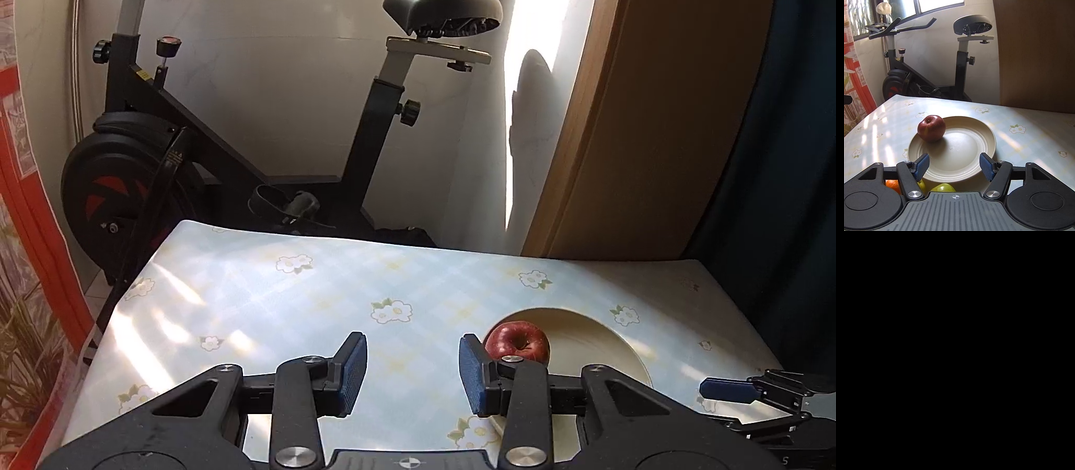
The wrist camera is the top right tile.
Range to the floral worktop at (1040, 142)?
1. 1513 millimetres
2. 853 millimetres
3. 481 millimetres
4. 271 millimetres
4.
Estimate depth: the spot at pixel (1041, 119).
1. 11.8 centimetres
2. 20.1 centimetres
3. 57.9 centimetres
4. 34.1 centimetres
4.
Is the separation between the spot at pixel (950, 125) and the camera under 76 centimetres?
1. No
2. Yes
2.
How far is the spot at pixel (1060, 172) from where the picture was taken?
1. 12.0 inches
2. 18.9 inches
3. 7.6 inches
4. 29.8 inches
3.
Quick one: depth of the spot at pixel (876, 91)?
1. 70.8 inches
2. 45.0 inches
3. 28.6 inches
2.
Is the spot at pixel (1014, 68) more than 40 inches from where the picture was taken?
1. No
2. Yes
1.
